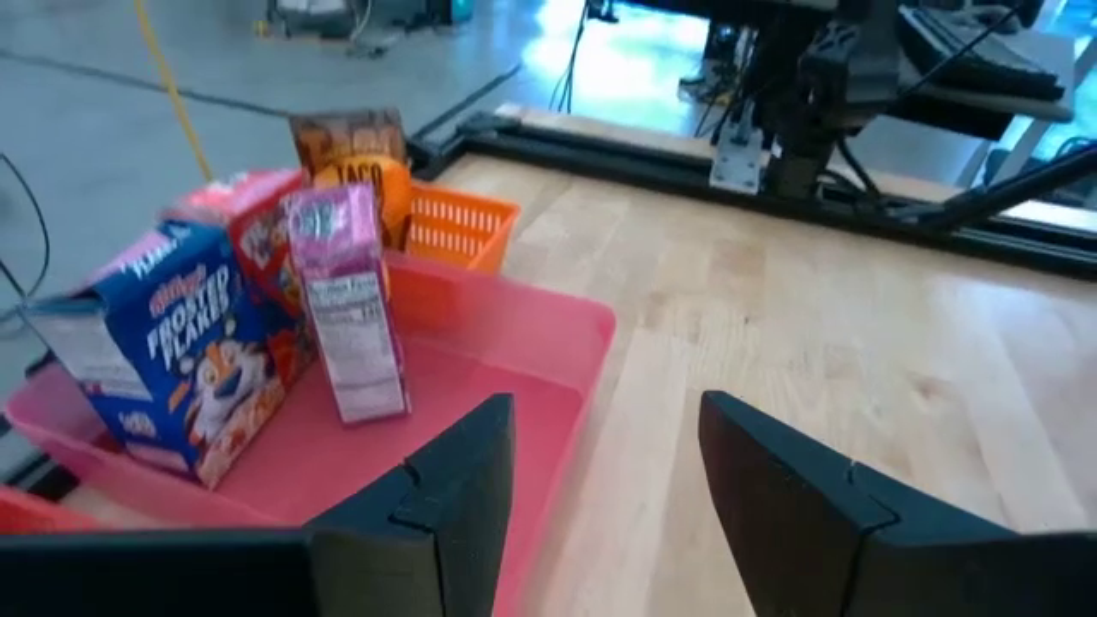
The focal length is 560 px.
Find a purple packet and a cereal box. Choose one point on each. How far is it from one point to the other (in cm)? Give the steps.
Purple packet: at (350, 309), depth ~ 26.8 cm
Cereal box: at (173, 350), depth ~ 24.9 cm
Difference across the image ~ 7.6 cm
Depth difference = 26.8 - 24.9 = 1.9 cm
Straight-line distance = sqrt(difference across the image**2 + depth difference**2) = sqrt(7.6**2 + 1.9**2) = 7.8 cm
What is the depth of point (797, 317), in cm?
44.7
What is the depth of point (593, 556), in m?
0.28
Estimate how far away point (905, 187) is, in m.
0.66
